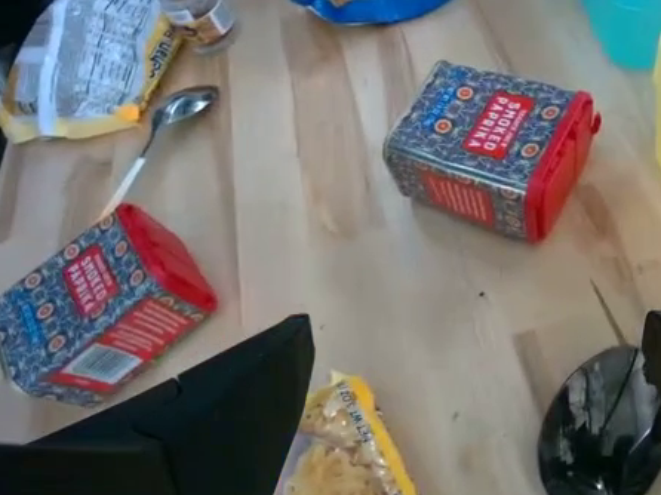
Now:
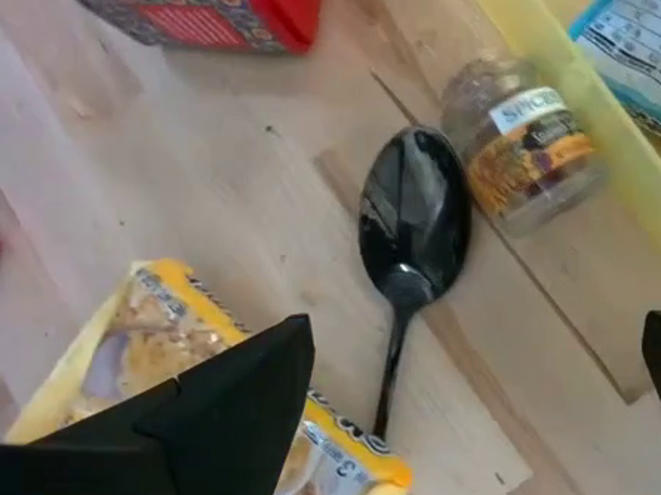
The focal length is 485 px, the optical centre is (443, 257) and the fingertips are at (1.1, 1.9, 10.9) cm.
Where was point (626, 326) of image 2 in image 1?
out of view
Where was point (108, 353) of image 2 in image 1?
[292, 451]
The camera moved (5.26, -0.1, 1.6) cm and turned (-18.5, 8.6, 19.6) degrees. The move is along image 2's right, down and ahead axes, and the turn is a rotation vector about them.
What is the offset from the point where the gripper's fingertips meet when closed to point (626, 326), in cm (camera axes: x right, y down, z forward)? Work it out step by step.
Same point in image 1: out of view, so can't triangulate
Depth by eye ~ 18.1 cm
Right of the camera = (x - centre x) * depth / focal length = (626 - 443) * 18.1 / 485 = 6.8 cm
Down from the camera = (y - centre y) * depth / focal length = (326 - 257) * 18.1 / 485 = 2.6 cm
From the fingertips = (right, down, depth) - fingertips = (6.8, 2.6, 18.1) - (1.1, 1.9, 10.9) = (5.7, 0.7, 7.2) cm
Between the fingers? no
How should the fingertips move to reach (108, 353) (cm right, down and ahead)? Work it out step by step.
Same point in image 1: (292, 451)
Lens distortion: small
With the camera's turn undone = (292, 451) rotated by (18.5, -8.6, -19.6) degrees = (273, 341)
Parallax in x = 273 - 108 = 165 px
Pixels from centre = 273 - 443 = -170 px
Depth = (focal length * move right - pixels from centre * move ahead) / parallax = (485 * 5.26 - (-170) * 1.6) / 165 = (2551.1 - (-272)) / 165 = 2823.1 / 165 = 17.1 cm
Right of the camera ~ -12.0 cm
Down from the camera ~ 3.4 cm
From the fingertips = (right, down, depth) - fingertips = (-12.0, 3.4, 17.1) - (1.1, 1.9, 10.9) = (-13.1, 1.5, 6.2) cm
Between the fingers? no
